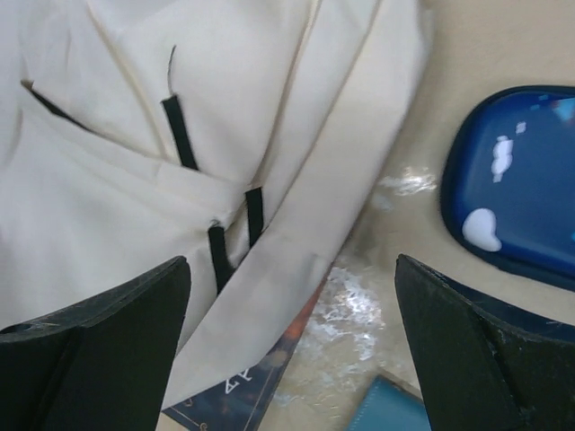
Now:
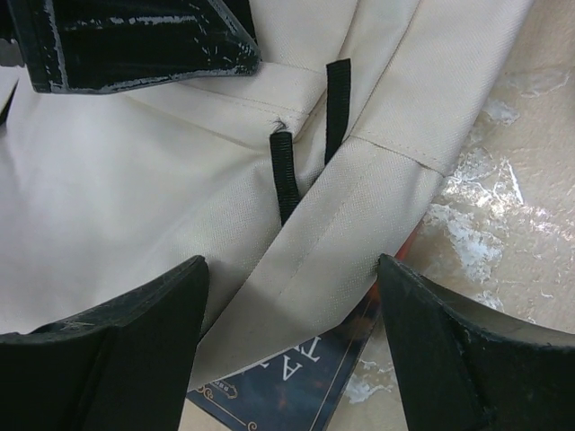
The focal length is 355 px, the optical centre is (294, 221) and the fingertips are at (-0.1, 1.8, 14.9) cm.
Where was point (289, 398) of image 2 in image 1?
[230, 406]
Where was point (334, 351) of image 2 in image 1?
[262, 373]
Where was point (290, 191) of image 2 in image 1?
[224, 268]
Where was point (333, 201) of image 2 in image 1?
[256, 276]
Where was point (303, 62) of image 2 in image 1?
[230, 175]
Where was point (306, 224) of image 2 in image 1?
[237, 291]
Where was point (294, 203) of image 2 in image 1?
[227, 276]
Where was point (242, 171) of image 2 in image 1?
[188, 250]
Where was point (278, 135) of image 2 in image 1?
[214, 229]
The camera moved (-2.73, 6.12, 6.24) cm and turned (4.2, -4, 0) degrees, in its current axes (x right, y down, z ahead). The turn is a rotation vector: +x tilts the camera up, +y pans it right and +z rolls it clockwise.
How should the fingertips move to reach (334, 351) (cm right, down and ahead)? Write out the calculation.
In image 1: (262, 373)
Lens distortion: small
With the camera's turn undone = (262, 373) rotated by (-4.2, 4, 0) degrees = (286, 404)
Shift in y = 404 - 351 = 53 px
Pixels from centre = 404 - 221 = 183 px
Depth = (focal length * move down - pixels from centre * move ahead) / shift = (355 * 6.12 - 183 * 6.24) / 53 = (2172.6 - 1141.92) / 53 = 1030.68 / 53 = 19.4 cm
Right of the camera = (x - centre x) * depth / focal length = (334 - 294) * 19.4 / 355 = 2.2 cm
Down from the camera = (y - centre y) * depth / focal length = (351 - 221) * 19.4 / 355 = 7.1 cm
From the fingertips = (right, down, depth) - fingertips = (2.2, 7.1, 19.4) - (-0.1, 1.8, 14.9) = (2.3, 5.3, 4.5) cm
Between the fingers? no
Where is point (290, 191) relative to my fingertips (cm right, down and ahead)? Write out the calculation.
In image 1: (224, 268)
Lens distortion: small
With the camera's turn undone = (224, 268) rotated by (-4.2, 4, 0) degrees = (249, 294)
Shift in y = 294 - 191 = 103 px
Pixels from centre = 294 - 221 = 73 px
Depth = (focal length * move down - pixels from centre * move ahead) / shift = (355 * 6.12 - 73 * 6.24) / 103 = (2172.6 - 455.52) / 103 = 1717.08 / 103 = 16.7 cm
Right of the camera = (x - centre x) * depth / focal length = (290 - 294) * 16.7 / 355 = -0.2 cm
Down from the camera = (y - centre y) * depth / focal length = (191 - 221) * 16.7 / 355 = -1.4 cm
From the fingertips = (right, down, depth) - fingertips = (-0.2, -1.4, 16.7) - (-0.1, 1.8, 14.9) = (-0.1, -3.2, 1.8) cm
Between the fingers? no
